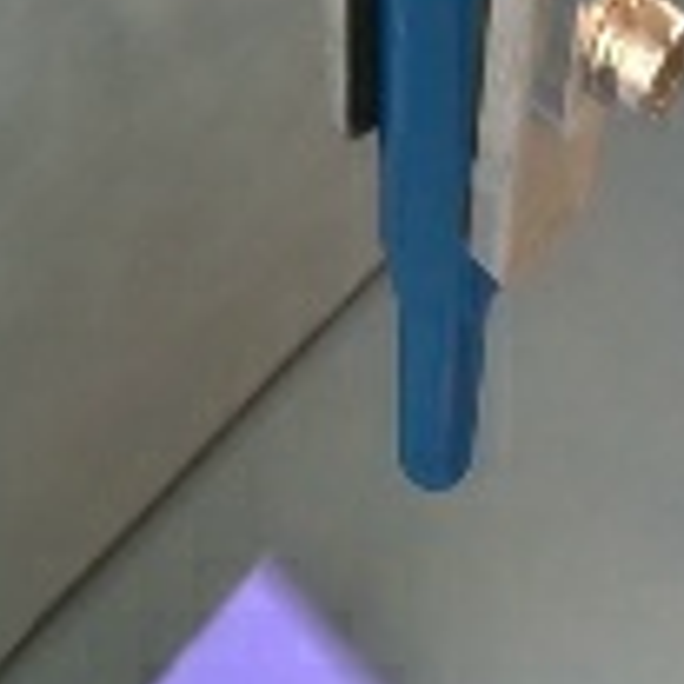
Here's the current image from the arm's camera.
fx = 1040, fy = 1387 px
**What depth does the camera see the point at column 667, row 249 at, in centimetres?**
53.4 centimetres

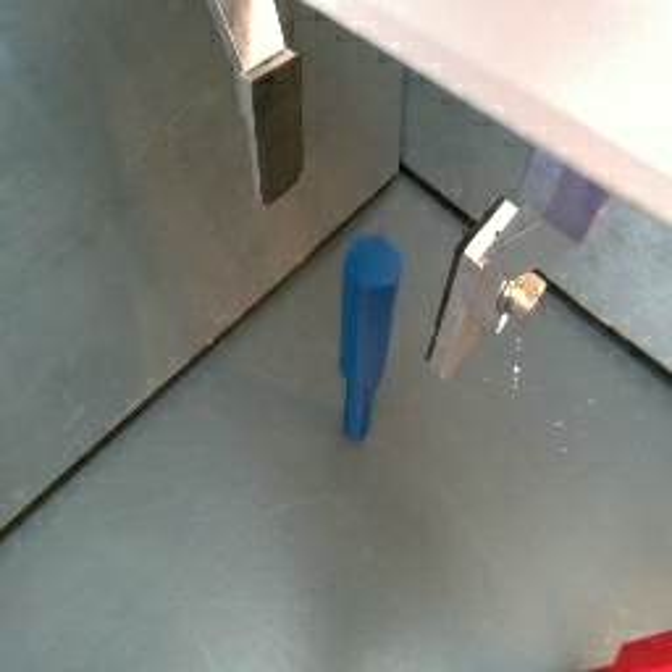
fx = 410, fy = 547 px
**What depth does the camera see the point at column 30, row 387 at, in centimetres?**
20.3 centimetres

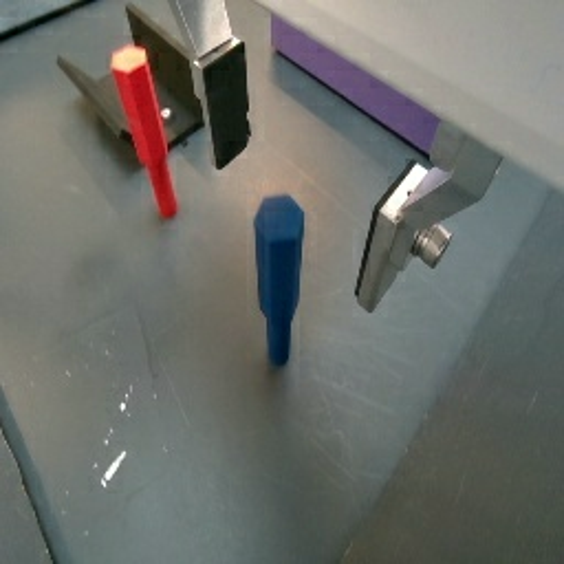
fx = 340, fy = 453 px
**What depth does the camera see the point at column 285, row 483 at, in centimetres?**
19.8 centimetres

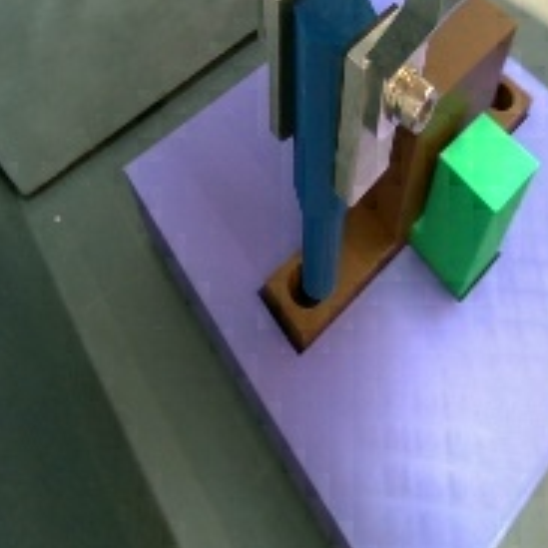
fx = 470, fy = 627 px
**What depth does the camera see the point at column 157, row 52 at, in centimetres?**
35.4 centimetres

